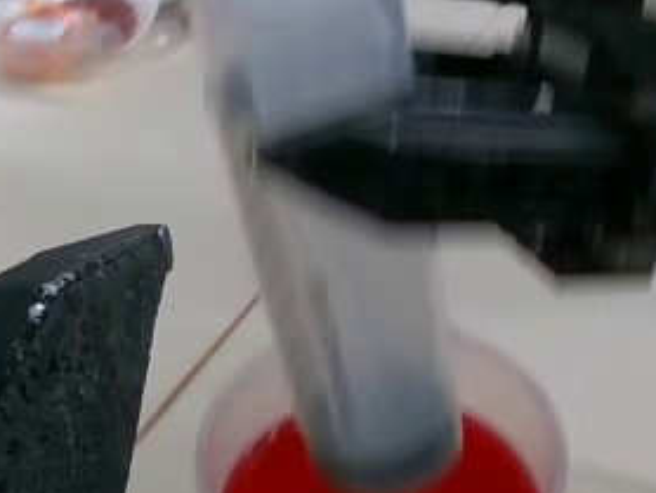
| the surface at (x=591, y=168) z-depth (mm) | 171 |
| the surface at (x=602, y=142) distance to camera (mm) | 173 |
| the surface at (x=12, y=437) camera distance (mm) | 70 |
| viewer distance to the surface at (x=79, y=265) (mm) | 85 |
| the surface at (x=234, y=333) distance to camera (mm) | 422 |
| the surface at (x=256, y=1) compared to the surface at (x=407, y=333), nearer | surface at (x=256, y=1) |
